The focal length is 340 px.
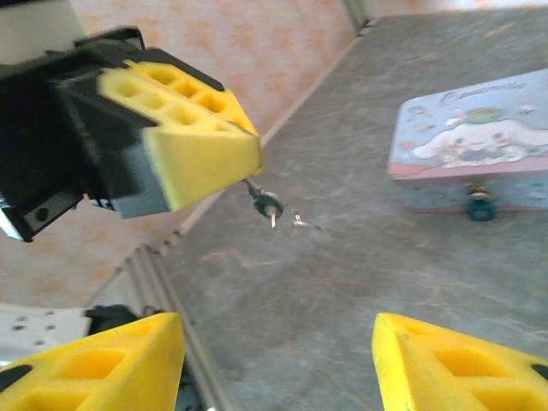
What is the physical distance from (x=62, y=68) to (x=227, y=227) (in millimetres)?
494

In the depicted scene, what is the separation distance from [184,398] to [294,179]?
36.8 cm

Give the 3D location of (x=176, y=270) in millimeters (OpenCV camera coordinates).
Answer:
(-187, 125, 622)

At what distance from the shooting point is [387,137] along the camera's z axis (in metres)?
0.518

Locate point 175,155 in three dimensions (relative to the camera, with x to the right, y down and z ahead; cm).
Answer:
(-3.6, -1.6, 11.6)

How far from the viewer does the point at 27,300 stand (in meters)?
0.665

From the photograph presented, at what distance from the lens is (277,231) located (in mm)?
535

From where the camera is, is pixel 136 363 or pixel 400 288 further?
pixel 400 288

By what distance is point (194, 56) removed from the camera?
2.130 feet

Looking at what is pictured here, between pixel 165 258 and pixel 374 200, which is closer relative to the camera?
pixel 374 200

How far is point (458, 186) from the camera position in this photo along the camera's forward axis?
0.350 metres

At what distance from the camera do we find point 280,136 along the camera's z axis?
684mm

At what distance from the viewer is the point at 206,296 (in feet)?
1.769

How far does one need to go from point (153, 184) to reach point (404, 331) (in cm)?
9.7

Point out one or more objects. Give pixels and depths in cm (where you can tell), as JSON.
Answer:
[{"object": "pastel cartoon tin", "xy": [469, 137], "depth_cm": 35.0}, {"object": "key", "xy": [271, 211]}, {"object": "dark blue padlock", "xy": [481, 205], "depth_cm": 35.4}]

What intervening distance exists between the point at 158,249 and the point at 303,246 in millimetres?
386

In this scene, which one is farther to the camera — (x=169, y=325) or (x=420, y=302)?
(x=420, y=302)

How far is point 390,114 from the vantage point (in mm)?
543
